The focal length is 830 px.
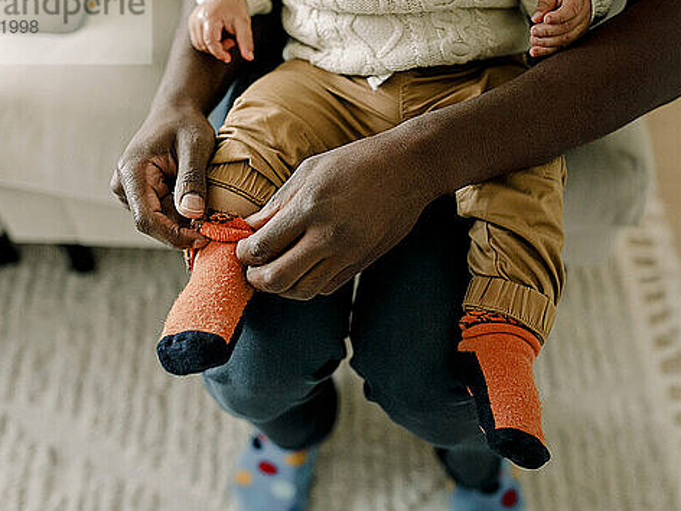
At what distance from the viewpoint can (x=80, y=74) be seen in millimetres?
1051

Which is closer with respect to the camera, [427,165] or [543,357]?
[427,165]

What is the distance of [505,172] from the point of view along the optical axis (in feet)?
2.55

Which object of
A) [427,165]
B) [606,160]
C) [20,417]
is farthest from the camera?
[20,417]

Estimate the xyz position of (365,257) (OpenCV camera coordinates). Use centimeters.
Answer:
(2, 0, 75)

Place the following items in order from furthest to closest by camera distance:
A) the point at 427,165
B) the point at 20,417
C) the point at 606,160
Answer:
the point at 20,417 → the point at 606,160 → the point at 427,165

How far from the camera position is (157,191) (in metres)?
0.79

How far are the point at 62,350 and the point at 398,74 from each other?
704 mm

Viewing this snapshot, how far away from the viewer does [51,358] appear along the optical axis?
1.24 metres

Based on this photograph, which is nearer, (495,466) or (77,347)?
(495,466)

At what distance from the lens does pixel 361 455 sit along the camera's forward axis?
3.75ft

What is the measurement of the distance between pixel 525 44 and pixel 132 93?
484 mm

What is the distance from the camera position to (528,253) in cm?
76

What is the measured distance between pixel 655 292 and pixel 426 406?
620 millimetres

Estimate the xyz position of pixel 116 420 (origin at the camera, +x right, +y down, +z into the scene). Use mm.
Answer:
(-314, 231, 1180)

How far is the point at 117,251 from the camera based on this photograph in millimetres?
1364

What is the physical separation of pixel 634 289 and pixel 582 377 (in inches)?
7.6

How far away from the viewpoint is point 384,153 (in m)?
0.74

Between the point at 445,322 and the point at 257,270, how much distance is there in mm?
191

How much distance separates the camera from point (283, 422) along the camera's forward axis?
0.99 meters

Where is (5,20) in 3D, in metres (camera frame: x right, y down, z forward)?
(-0.45, -0.32, 1.13)

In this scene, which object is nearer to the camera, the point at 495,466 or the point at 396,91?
the point at 396,91

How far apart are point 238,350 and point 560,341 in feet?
1.97
